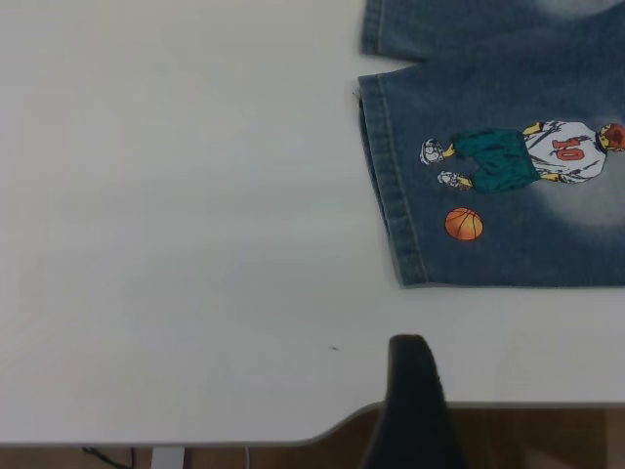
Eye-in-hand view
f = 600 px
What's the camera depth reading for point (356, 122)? about 19.4 in
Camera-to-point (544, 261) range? about 16.8 in
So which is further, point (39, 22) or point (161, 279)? point (39, 22)
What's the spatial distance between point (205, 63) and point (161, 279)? about 8.4 in
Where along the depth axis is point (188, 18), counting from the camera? about 21.8 in
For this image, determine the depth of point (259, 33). about 21.4 in
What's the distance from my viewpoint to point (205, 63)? about 20.7 in
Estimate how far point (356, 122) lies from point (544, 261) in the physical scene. about 7.2 in
